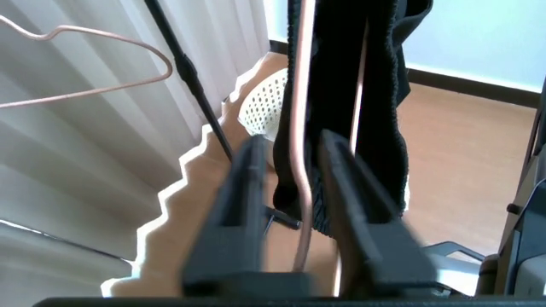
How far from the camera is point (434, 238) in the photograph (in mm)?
1087

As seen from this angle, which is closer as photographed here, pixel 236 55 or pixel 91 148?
pixel 91 148

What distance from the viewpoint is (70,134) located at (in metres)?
0.805

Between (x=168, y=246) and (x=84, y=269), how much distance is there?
33.8 centimetres

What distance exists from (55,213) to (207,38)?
80.4 cm

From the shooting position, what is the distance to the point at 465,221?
1093 mm

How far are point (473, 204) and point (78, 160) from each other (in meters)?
1.462

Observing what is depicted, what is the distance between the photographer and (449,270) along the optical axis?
787mm

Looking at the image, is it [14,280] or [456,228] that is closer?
[14,280]

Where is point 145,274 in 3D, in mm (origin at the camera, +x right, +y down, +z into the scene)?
(-540, 526, 1199)

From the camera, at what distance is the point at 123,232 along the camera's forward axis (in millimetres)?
1118

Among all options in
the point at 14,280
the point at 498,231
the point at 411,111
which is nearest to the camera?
the point at 14,280

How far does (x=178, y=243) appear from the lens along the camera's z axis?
125.0 centimetres

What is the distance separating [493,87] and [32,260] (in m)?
1.944

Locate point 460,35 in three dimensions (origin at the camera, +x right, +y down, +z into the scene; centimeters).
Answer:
(85.2, -52.8, 122.6)

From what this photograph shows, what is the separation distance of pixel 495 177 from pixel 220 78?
1.260 metres

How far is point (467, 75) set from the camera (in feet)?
4.422

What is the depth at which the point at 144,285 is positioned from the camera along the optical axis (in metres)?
1.177

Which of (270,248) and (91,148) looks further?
(270,248)

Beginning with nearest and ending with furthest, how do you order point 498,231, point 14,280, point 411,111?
point 14,280, point 498,231, point 411,111

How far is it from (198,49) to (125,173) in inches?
21.55

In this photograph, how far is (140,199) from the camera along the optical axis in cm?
114.8

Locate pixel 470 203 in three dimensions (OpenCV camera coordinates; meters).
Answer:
(0.822, 0.205, 1.123)
